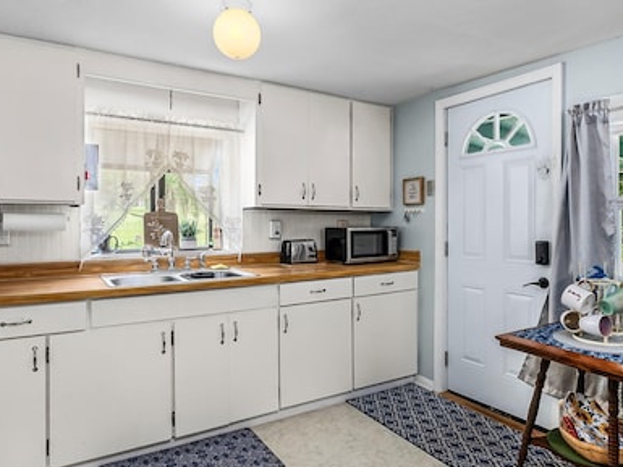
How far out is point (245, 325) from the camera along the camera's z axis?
284 cm

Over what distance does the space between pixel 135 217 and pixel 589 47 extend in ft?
9.81

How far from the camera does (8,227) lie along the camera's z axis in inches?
102

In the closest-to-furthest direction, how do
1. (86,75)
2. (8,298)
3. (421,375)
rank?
(8,298), (86,75), (421,375)

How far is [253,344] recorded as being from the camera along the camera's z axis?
287 centimetres

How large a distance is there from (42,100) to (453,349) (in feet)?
10.1

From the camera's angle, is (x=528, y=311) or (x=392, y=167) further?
(x=392, y=167)

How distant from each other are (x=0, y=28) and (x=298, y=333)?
7.75 feet

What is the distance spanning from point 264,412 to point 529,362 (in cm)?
163

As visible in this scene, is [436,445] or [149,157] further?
[149,157]

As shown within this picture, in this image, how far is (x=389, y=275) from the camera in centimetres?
343

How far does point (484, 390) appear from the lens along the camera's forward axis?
309 centimetres

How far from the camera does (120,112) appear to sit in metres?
2.98

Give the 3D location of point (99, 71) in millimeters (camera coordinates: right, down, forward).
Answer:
(-1227, -949, 2750)

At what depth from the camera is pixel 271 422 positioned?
2949 millimetres

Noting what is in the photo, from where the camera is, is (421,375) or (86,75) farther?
(421,375)

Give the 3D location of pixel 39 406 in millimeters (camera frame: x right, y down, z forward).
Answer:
(-1304, 837, 2315)

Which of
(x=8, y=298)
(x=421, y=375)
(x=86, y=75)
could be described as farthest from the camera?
(x=421, y=375)

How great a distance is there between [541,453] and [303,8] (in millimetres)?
2661

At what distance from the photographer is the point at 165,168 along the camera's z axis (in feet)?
10.4

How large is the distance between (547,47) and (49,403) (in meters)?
3.25

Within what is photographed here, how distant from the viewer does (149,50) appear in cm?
273

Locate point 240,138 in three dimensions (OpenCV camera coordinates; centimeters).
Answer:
(-52, -71, 342)
